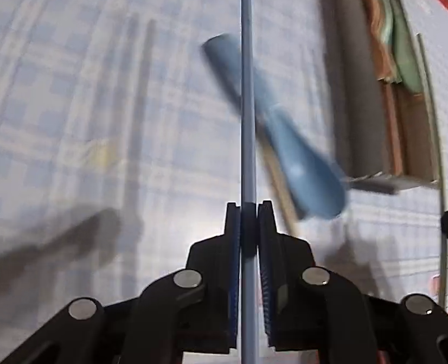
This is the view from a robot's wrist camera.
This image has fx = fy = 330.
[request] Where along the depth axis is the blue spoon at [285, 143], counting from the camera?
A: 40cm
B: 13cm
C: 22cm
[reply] C
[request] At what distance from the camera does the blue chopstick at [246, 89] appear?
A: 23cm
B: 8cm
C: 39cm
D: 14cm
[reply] D
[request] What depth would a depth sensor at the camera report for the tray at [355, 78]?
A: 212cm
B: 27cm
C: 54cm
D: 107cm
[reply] B
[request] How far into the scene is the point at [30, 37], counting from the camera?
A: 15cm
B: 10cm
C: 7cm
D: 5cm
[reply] A
